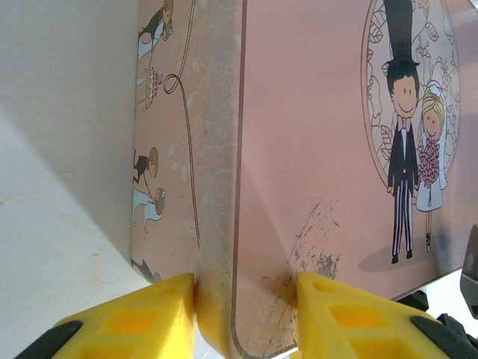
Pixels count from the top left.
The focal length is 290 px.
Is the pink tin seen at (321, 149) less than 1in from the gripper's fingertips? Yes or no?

no

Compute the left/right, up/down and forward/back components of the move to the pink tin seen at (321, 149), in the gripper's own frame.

1.0in right; 1.5in up; 1.1in forward

